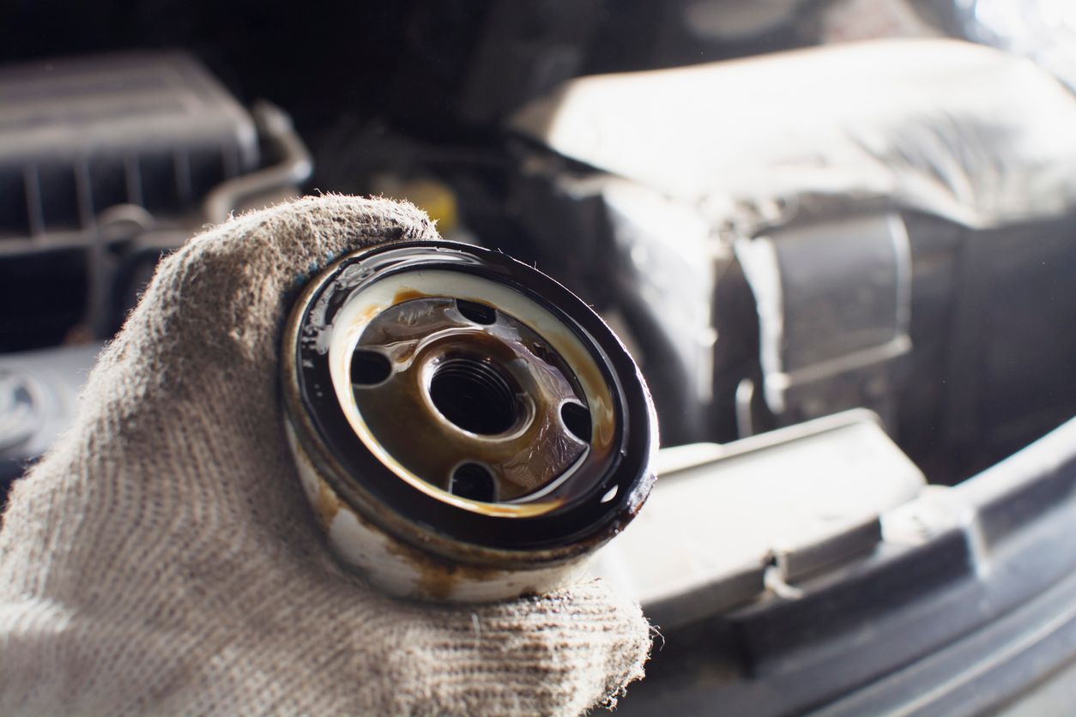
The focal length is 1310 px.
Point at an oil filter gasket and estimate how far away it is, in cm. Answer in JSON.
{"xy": [462, 423], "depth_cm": 24.6}
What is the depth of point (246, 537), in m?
0.23
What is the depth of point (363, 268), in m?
0.25
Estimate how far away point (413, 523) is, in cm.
21.5
